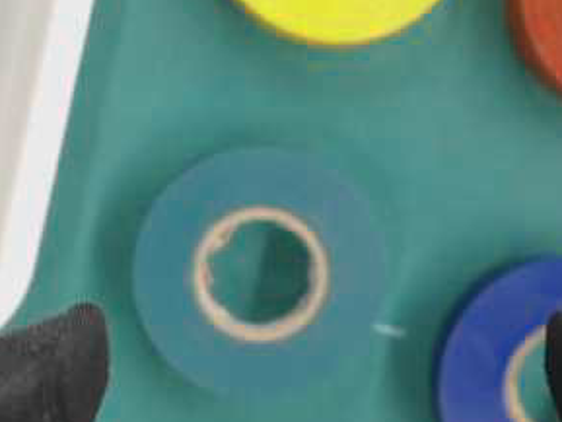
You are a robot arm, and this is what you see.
**Question:** How distant is the point at (422, 395) from the point at (317, 242), in m? Just the number.
**Answer:** 0.061

**Question:** How far off is the point at (154, 244) from whoever took this picture, in m? Just the number.
**Answer:** 0.352

**Question:** So how far away from us is the point at (107, 191) in this picture, in m? Just the number.
**Answer:** 0.367

**Question:** What's the range from the camera to the point at (422, 395), in m? Just the number.
**Answer:** 0.376

**Question:** Find the real distance, not the image one, between the point at (107, 191) and the point at (111, 251). Use m. Just the number.
**Answer:** 0.018

